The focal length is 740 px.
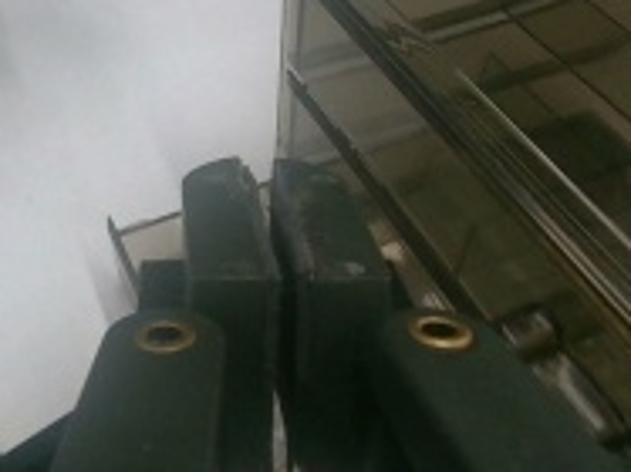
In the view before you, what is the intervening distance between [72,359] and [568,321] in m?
0.15

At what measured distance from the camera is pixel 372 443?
0.08 m

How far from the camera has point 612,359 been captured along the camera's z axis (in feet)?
0.40

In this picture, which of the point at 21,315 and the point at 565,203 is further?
the point at 21,315

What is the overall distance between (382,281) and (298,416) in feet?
0.06

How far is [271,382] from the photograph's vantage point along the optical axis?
0.08 meters

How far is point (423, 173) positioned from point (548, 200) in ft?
0.11

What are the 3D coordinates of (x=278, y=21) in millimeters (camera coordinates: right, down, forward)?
(-17, -96, 329)

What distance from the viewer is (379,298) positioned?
0.08 m

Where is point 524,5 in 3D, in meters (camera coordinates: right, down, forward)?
(0.057, -0.064, 0.212)

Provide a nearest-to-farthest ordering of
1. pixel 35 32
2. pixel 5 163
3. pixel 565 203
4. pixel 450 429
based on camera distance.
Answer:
1. pixel 450 429
2. pixel 565 203
3. pixel 5 163
4. pixel 35 32

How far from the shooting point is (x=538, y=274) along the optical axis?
13.2 cm

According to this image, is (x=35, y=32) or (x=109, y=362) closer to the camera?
(x=109, y=362)

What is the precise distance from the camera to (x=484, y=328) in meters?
0.08

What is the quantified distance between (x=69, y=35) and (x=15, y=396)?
17.6 centimetres

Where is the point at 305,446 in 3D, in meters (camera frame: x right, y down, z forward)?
(-0.001, 0.023, 0.082)

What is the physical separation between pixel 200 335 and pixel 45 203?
201mm

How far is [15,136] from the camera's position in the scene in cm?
27.3

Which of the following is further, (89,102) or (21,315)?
(89,102)

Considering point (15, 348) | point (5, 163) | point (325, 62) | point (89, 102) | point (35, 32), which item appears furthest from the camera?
point (35, 32)

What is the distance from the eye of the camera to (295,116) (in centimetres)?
20.6

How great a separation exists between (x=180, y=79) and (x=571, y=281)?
0.21m

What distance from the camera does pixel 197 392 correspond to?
0.06 m
